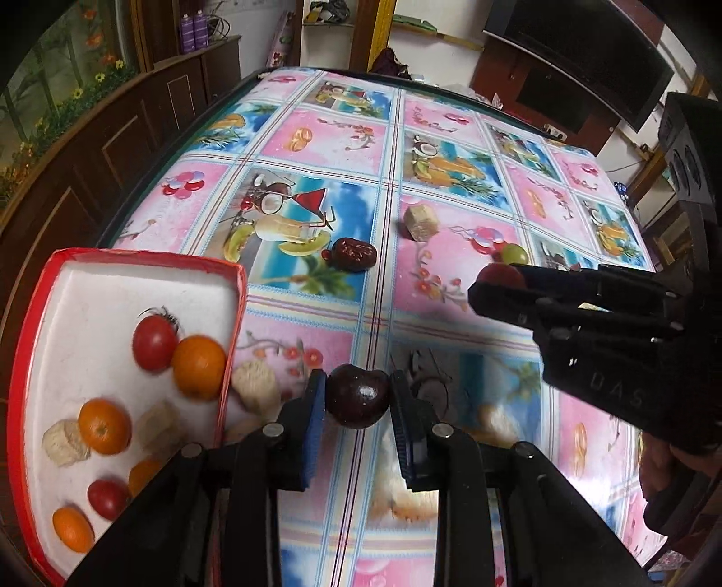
[INFO] the point at (540, 385) depth value (centimetres): 17
[INFO] nearer item, the point at (580, 436) vs the point at (383, 540): point at (383, 540)
[INFO] camera-nearest of the point at (235, 118) and the point at (439, 305): point at (439, 305)
[INFO] the point at (471, 427) distance from viewpoint (centimetres): 15
[INFO] sensor-to-point at (255, 369) distance (centimetres): 14
[INFO] direct distance the point at (439, 305)–the point at (471, 427) (centimetres): 9
